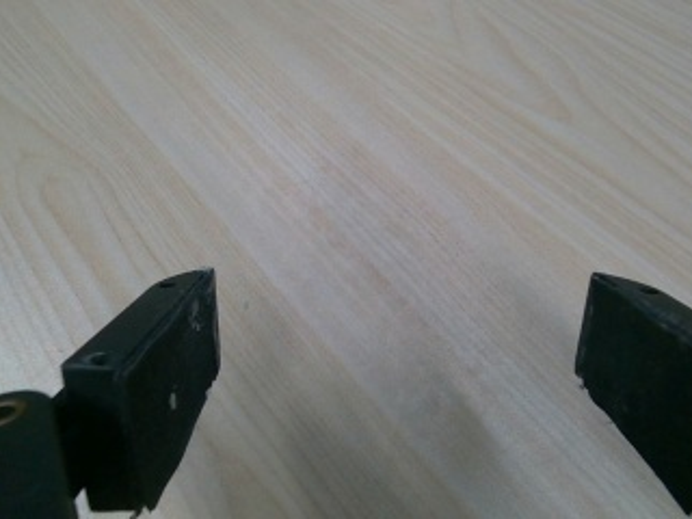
Q: How far does point (139, 91) lie from the point of view of this shot?
[1] 31.0 centimeters
[2] 9.6 centimeters
[3] 17.3 centimeters
[4] 55.8 centimeters
A: [3] 17.3 centimeters
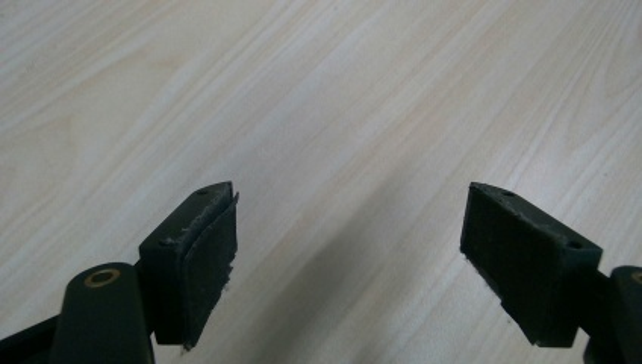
Q: How far does point (523, 34) lie from the point of view of this shot?
[1] 17.2 centimeters
[2] 2.7 centimeters
[3] 9.3 centimeters
[4] 5.0 centimeters
A: [1] 17.2 centimeters
